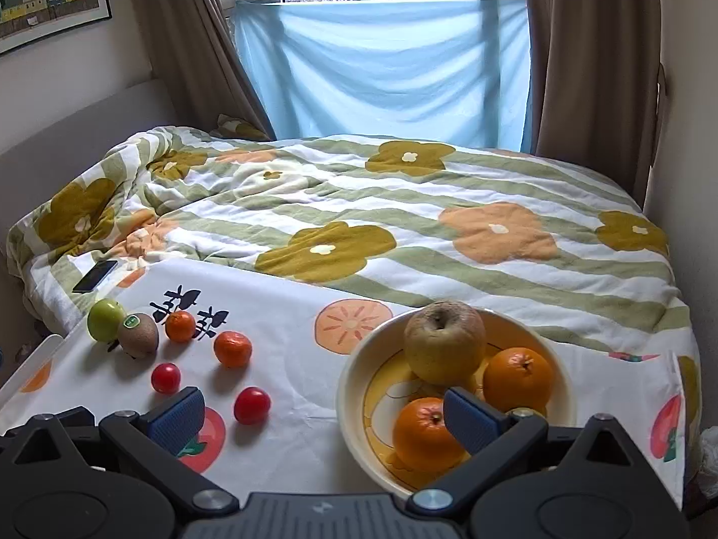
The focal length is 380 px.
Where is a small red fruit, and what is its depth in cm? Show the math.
Pixel: (253, 404)
Endpoints: (235, 401), (268, 412)
Span in pixels = √((268 - 235)² + (412 - 401)²) = 35 px
Physical span ≈ 3.1 cm
Distance = focal length · physical span / span in pixels = 380 · 3.1 / 35 = 33.7 cm
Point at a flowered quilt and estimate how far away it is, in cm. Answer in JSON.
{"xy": [537, 241], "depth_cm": 74.7}
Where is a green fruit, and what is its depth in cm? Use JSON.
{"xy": [107, 313], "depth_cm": 40.4}
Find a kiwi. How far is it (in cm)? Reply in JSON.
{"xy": [138, 334], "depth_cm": 38.5}
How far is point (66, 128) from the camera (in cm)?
108.0
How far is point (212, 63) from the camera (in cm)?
144.2
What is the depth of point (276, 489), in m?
0.27
